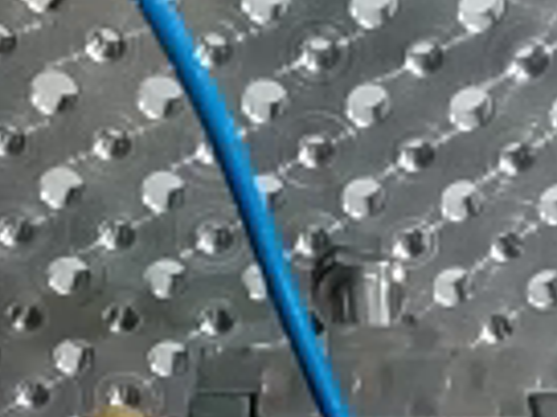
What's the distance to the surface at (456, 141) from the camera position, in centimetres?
About 24.2 centimetres.
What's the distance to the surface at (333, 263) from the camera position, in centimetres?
About 25.1 centimetres.
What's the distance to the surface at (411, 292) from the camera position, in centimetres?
About 25.8 centimetres.
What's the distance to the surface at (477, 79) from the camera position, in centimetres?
About 23.6 centimetres.
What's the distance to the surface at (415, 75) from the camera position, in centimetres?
About 23.6 centimetres.
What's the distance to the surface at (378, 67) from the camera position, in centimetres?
About 23.6 centimetres.
